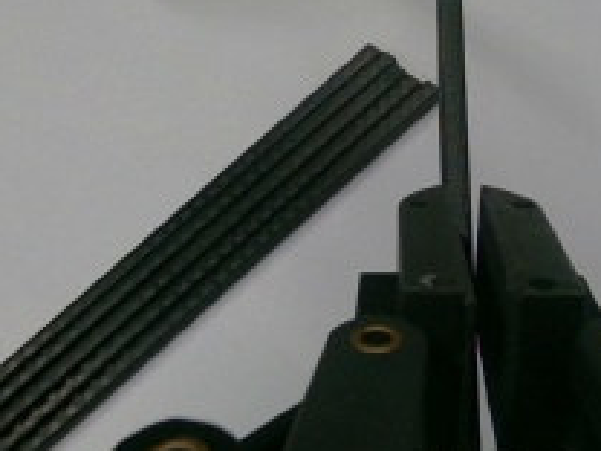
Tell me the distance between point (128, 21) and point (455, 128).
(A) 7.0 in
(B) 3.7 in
A
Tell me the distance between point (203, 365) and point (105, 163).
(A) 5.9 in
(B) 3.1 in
B
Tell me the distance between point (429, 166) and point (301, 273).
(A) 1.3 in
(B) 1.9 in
B
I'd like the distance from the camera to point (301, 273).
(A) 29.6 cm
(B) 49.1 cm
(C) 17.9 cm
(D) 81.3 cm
C
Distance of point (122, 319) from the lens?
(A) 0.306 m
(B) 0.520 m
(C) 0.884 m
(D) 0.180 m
D
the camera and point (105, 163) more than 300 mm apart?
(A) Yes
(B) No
B
